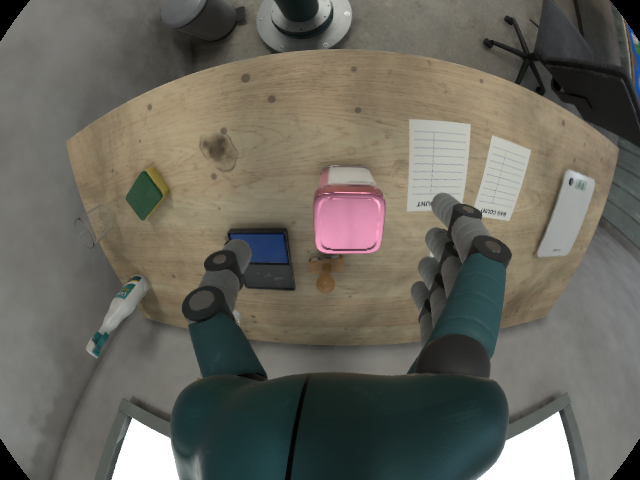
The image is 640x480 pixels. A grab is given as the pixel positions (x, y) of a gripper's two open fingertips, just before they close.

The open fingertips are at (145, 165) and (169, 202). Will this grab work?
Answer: Yes

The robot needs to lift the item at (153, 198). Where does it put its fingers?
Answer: [[143, 168], [170, 200]]

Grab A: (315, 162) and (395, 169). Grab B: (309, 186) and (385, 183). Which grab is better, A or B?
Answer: B

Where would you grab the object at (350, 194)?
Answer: [[309, 205], [384, 191]]

